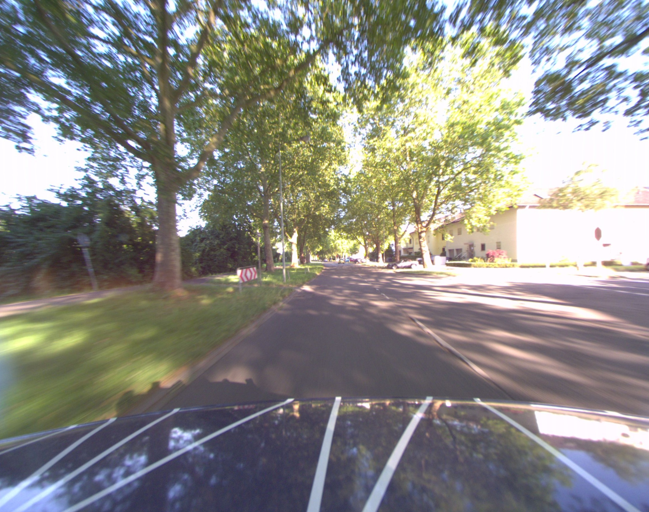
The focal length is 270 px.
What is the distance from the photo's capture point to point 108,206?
16820mm

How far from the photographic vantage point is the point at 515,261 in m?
29.0

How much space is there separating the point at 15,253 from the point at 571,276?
3093 cm

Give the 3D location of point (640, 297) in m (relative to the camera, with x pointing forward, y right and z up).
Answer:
(9.22, 11.66, -1.53)

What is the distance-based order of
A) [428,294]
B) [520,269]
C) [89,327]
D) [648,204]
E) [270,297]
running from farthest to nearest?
1. [648,204]
2. [520,269]
3. [428,294]
4. [270,297]
5. [89,327]

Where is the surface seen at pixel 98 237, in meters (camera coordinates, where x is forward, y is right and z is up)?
(14.27, -11.31, 0.89)

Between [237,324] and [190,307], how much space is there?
2.97m

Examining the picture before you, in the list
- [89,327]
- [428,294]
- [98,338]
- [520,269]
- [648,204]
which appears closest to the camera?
[98,338]

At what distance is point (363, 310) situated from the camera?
866 centimetres

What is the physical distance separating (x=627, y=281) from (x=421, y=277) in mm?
11032

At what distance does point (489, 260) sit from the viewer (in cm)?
2911

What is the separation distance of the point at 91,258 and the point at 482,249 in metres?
39.6

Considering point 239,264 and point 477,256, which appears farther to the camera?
point 477,256

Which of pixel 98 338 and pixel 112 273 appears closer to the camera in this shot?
pixel 98 338

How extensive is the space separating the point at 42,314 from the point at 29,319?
0.53 meters

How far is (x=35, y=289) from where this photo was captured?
14.0 meters

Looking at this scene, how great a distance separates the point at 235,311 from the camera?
25.4ft

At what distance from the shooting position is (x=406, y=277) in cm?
2038

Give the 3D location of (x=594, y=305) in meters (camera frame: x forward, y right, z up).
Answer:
(7.95, 8.52, -1.55)

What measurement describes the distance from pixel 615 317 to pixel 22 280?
22.6m

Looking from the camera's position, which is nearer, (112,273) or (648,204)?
(112,273)

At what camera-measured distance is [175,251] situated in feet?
34.2

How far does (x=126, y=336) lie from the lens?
5555mm
